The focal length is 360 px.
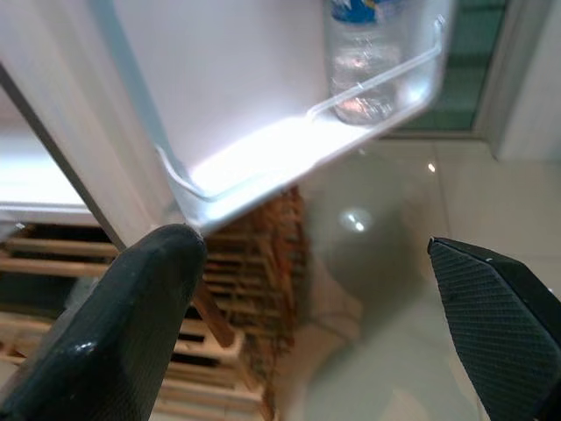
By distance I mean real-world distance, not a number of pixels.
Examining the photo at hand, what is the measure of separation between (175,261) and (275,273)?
0.65m

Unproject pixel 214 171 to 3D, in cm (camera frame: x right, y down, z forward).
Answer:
(-6.3, -3.7, 32.0)

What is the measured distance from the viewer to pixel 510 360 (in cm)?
6.9

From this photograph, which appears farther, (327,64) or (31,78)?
(327,64)

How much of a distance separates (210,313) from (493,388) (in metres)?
0.36

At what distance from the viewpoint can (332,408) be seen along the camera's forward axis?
2.679 ft

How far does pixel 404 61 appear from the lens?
332 millimetres

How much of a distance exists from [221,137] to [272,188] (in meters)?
0.07

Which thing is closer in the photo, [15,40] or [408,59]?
[15,40]

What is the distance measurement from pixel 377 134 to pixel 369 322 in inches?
27.36

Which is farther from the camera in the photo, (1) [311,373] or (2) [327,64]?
(1) [311,373]

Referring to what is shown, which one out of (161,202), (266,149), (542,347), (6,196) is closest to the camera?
(542,347)

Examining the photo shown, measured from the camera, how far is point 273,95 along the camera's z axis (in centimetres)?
33.1

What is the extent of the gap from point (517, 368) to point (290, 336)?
86.7cm

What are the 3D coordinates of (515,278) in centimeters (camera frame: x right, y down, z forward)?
(4.6, 1.3, 7.1)

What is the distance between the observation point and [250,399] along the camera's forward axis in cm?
61.2

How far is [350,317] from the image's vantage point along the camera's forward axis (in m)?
0.95

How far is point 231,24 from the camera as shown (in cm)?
27.6

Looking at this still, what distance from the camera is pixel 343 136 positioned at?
34.2cm

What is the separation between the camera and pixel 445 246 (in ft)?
0.31

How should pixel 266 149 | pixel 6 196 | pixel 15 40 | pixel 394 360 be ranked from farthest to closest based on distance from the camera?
1. pixel 394 360
2. pixel 6 196
3. pixel 266 149
4. pixel 15 40

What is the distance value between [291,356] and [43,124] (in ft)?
2.64

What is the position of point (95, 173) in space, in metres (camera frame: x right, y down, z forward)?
(-0.138, -0.029, 0.260)
